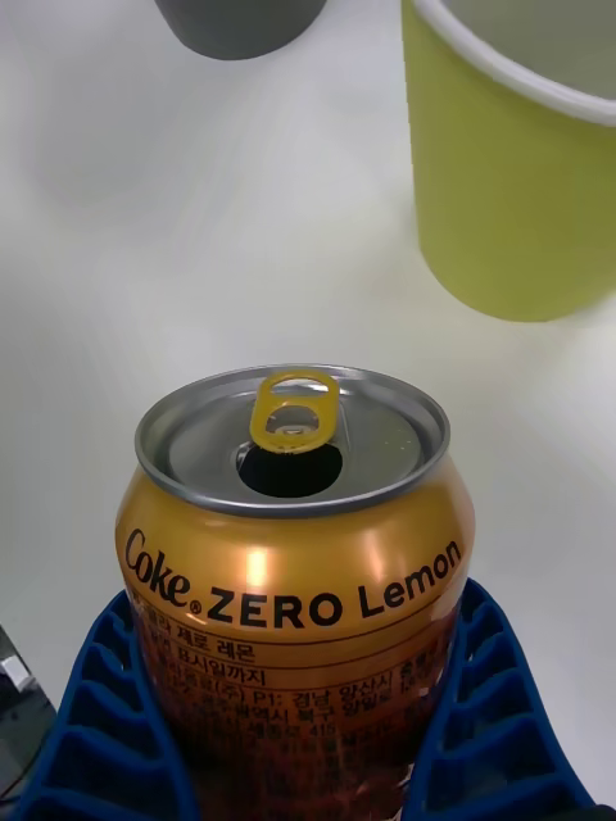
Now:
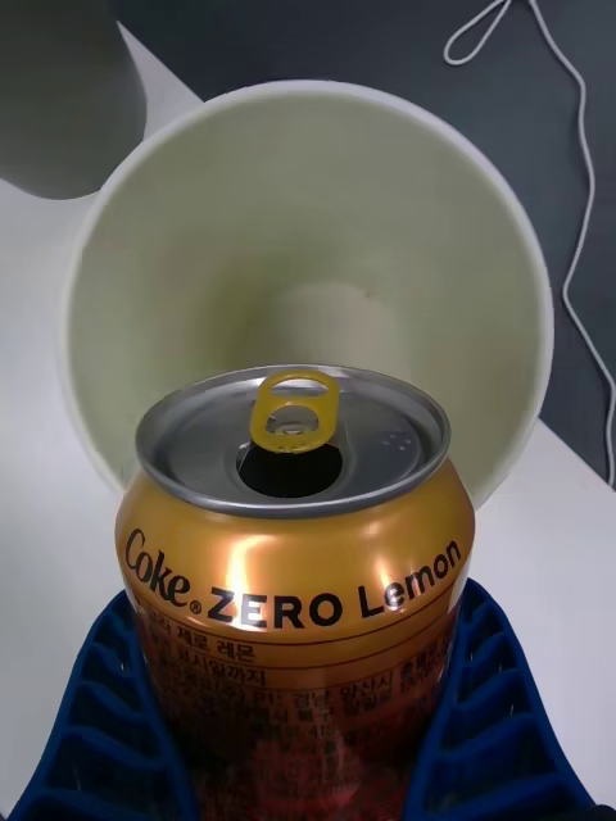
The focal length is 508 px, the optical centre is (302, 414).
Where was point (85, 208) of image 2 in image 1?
[263, 75]
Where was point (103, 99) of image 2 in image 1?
out of view
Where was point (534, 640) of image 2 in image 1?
out of view
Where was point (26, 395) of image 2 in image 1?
[179, 258]
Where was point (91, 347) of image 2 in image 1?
out of view
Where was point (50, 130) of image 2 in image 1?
out of view
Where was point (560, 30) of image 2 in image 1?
out of view
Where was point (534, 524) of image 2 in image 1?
out of view
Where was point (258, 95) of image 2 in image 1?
out of view
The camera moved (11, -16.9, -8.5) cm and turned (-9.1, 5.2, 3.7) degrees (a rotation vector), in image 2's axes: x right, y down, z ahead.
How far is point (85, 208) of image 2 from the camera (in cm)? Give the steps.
Match in image 1: (263, 75)
Lens distortion: too large to triangulate
Depth ~ 46.8 cm
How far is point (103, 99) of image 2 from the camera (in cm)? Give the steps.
Match in image 1: out of view, so can't triangulate
Depth ~ 38.4 cm
